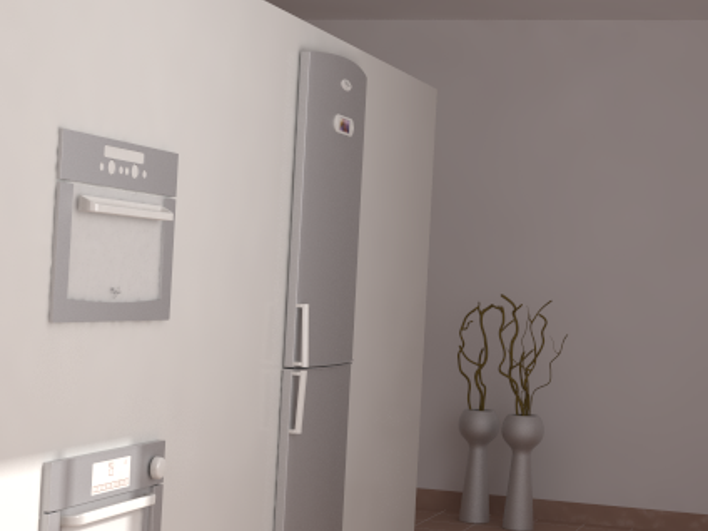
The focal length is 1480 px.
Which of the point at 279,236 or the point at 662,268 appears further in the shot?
the point at 662,268

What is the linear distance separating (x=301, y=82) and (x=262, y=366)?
0.95 metres

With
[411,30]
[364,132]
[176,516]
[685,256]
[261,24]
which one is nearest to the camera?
[176,516]

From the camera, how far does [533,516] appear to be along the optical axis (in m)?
7.35

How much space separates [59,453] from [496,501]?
416cm

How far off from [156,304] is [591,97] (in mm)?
3858

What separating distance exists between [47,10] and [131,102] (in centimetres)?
45

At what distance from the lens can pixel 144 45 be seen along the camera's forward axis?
3.88m

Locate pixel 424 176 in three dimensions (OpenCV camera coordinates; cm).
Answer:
(31, -39, 638)

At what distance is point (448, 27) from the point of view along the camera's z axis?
7563 mm

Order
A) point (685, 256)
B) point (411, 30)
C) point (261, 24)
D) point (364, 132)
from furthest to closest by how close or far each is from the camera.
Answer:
point (411, 30)
point (685, 256)
point (364, 132)
point (261, 24)

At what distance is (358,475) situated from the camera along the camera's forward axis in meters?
5.71

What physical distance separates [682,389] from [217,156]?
3553 mm

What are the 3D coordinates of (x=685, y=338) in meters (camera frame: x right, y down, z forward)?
(1.61, 0.35, 7.14)

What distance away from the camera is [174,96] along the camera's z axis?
4.05m

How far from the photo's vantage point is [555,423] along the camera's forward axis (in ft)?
24.1

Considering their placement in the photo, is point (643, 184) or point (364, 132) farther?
point (643, 184)

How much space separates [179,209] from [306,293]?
0.92 meters

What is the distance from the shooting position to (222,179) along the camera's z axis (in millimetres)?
4382

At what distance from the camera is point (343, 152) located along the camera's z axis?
516cm

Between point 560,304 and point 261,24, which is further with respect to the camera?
point 560,304

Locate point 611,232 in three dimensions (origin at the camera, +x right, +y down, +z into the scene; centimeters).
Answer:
(128, -16, 727)

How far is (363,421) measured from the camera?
18.8 ft
